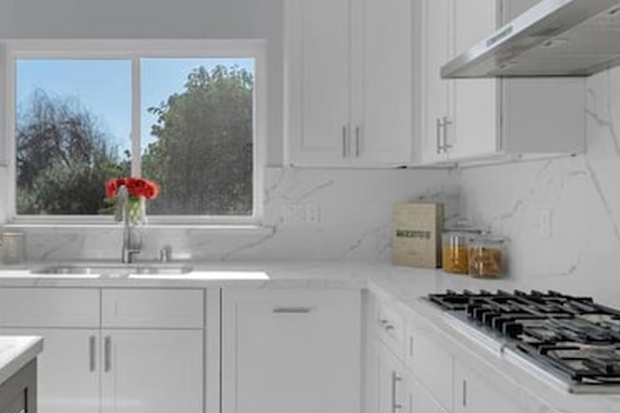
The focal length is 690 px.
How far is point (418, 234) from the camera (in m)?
3.406
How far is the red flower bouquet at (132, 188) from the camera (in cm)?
356.2
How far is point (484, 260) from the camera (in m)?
2.922
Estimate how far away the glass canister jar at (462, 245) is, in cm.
310.0
